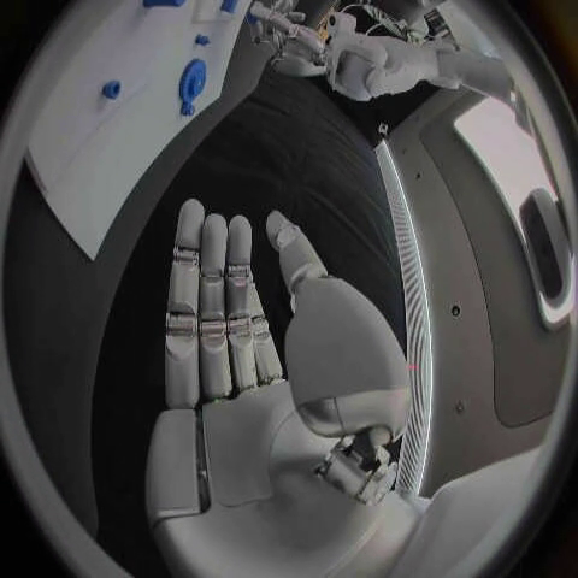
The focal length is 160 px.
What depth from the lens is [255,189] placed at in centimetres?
76.7

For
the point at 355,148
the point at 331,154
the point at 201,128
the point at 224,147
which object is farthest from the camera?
the point at 355,148

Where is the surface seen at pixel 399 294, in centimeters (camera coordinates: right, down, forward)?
(106.3, 4.0, 126.0)

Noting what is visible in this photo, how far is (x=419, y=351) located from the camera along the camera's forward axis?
1.10 m

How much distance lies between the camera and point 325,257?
90.0 cm

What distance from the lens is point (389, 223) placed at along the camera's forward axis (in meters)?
1.54

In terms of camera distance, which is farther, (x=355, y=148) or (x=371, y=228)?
(x=355, y=148)

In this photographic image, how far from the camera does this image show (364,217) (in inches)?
49.29

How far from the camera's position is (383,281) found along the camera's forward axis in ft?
3.81

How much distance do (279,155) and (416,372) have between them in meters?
1.75

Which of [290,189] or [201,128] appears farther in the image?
[290,189]

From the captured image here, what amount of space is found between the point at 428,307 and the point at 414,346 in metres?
0.36

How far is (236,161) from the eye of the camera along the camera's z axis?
748 millimetres

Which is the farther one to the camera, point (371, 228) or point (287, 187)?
point (371, 228)

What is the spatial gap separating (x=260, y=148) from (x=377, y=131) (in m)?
2.61

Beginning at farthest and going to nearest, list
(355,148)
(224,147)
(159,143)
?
(355,148)
(224,147)
(159,143)

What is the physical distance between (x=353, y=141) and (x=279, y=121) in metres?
1.29

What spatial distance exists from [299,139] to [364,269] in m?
0.97

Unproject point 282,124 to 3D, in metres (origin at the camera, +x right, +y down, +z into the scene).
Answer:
(-0.012, -1.062, 1.041)

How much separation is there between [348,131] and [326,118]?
453 mm

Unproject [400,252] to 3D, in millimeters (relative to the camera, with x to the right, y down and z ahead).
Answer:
(1265, -320, 1461)

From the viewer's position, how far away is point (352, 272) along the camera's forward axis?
3.239 feet

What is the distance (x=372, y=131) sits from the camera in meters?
2.06
